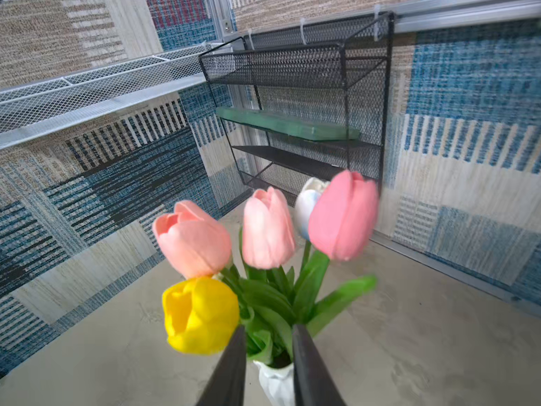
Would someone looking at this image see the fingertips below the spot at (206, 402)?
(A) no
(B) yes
(A) no
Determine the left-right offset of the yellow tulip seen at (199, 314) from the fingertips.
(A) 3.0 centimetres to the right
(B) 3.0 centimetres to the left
(B) 3.0 centimetres to the left
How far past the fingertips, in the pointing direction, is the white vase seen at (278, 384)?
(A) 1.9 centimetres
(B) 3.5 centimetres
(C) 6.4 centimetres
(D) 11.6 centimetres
(C) 6.4 centimetres
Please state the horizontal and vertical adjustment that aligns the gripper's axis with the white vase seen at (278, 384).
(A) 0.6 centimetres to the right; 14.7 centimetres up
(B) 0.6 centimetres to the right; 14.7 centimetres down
(B) 0.6 centimetres to the right; 14.7 centimetres down
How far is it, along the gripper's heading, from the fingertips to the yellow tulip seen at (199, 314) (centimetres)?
0.7 centimetres
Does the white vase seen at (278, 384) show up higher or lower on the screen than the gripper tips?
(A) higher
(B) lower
(B) lower
